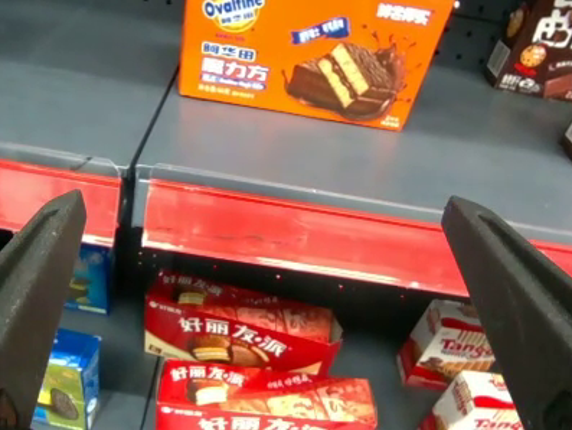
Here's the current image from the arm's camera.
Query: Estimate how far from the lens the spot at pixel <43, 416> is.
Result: 52.5cm
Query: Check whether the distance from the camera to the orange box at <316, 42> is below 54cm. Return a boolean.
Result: True
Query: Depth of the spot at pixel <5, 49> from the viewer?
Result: 37.1cm
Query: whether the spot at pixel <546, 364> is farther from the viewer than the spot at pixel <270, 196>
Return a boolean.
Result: False
